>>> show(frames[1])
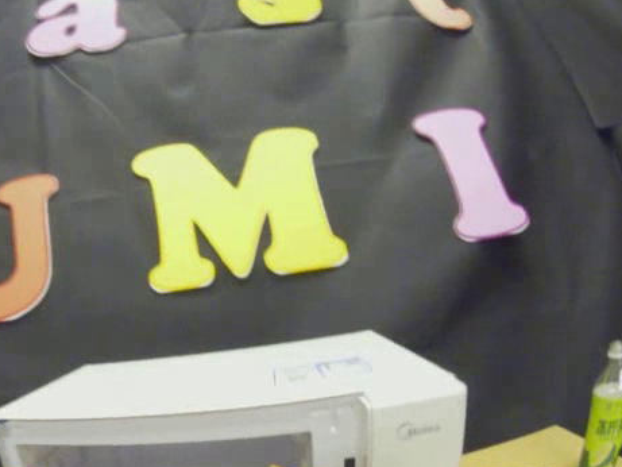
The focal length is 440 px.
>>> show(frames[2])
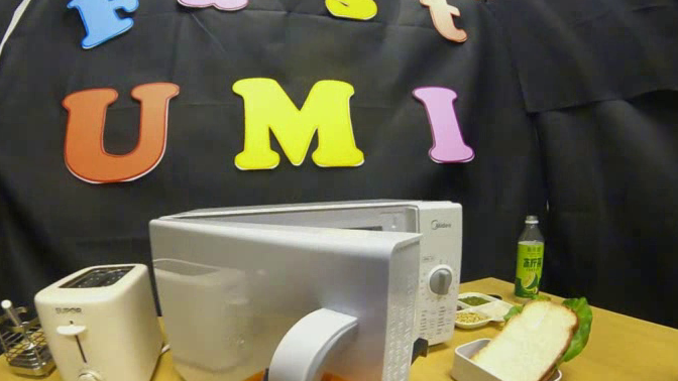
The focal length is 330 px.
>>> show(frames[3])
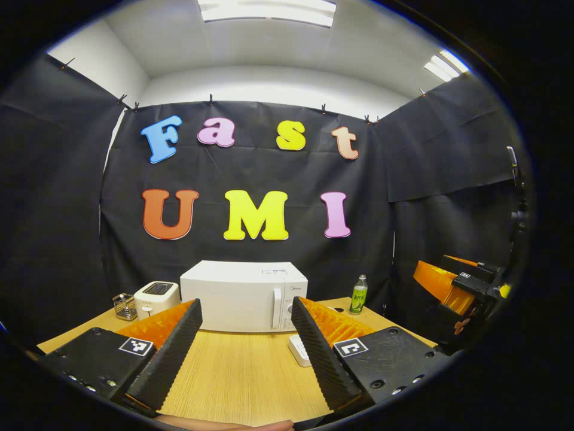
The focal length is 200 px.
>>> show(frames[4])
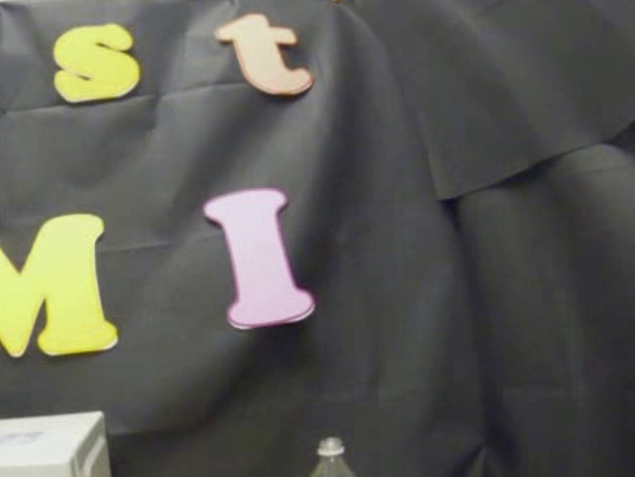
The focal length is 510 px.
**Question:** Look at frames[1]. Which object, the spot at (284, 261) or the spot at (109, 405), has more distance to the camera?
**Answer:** the spot at (284, 261)

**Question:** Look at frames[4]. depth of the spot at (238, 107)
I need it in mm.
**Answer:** roughly 1024 millimetres

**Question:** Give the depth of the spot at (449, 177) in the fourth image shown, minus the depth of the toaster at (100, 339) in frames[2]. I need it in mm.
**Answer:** 813 millimetres

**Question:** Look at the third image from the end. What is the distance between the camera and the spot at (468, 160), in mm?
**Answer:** roughly 932 millimetres

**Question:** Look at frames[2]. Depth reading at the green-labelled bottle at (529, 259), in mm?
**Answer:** roughly 559 millimetres

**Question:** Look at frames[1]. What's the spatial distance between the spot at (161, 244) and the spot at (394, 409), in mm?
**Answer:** roughly 538 millimetres

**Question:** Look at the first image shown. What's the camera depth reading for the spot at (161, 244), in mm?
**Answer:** roughly 707 millimetres

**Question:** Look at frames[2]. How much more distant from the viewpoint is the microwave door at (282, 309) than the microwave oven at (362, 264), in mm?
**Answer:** roughly 23 millimetres

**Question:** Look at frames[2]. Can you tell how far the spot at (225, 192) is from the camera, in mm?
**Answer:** roughly 715 millimetres

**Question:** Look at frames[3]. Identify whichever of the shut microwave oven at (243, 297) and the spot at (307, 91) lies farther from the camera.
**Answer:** the spot at (307, 91)

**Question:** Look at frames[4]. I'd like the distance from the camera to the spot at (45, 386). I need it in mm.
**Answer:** roughly 726 millimetres

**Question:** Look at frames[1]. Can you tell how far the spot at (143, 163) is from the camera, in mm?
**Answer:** roughly 739 millimetres

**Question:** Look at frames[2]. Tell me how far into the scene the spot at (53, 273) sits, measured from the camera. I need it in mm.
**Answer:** roughly 508 millimetres

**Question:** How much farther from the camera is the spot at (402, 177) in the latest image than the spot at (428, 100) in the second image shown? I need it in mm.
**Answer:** 154 millimetres

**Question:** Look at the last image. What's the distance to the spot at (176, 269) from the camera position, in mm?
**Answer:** roughly 865 millimetres

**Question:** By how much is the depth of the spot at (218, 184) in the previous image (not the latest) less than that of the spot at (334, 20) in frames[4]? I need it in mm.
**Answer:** 263 millimetres

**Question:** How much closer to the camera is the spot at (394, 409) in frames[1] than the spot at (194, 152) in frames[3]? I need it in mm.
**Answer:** 605 millimetres

